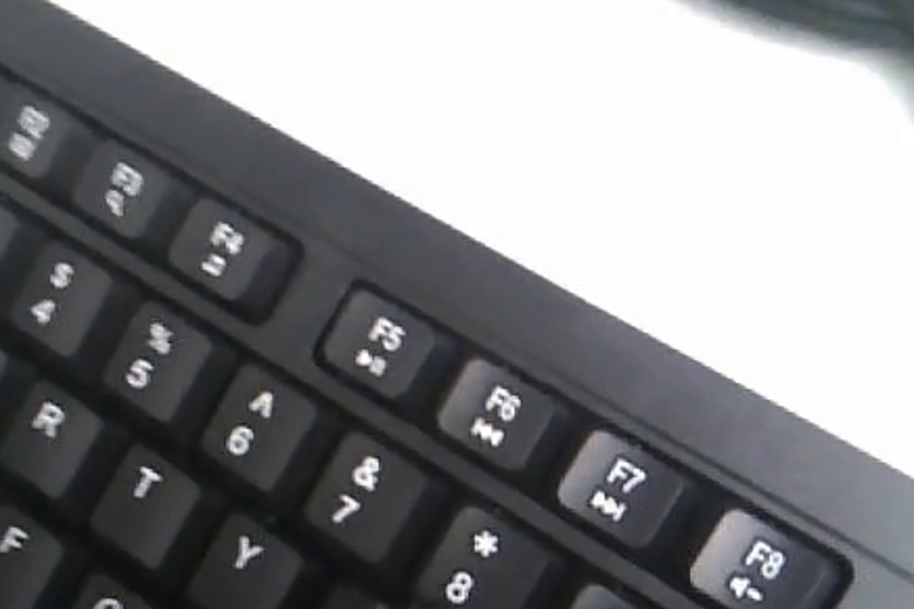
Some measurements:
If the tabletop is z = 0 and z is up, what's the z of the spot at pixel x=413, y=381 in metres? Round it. Relative to the tabletop, the height of the spot at pixel x=413, y=381 is 0.02 m.
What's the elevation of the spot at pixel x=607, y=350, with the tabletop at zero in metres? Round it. Measured up from the tabletop, the spot at pixel x=607, y=350 is at 0.02 m.
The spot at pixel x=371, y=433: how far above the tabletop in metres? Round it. The spot at pixel x=371, y=433 is 0.02 m above the tabletop.
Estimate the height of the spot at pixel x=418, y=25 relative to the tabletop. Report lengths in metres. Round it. Measured up from the tabletop, the spot at pixel x=418, y=25 is at 0.00 m.
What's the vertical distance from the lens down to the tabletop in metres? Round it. The camera is 0.16 m above the tabletop.
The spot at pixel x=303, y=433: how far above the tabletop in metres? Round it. Relative to the tabletop, the height of the spot at pixel x=303, y=433 is 0.02 m.
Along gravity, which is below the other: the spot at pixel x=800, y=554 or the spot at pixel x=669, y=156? Of the spot at pixel x=800, y=554 and the spot at pixel x=669, y=156, the spot at pixel x=669, y=156 is lower.
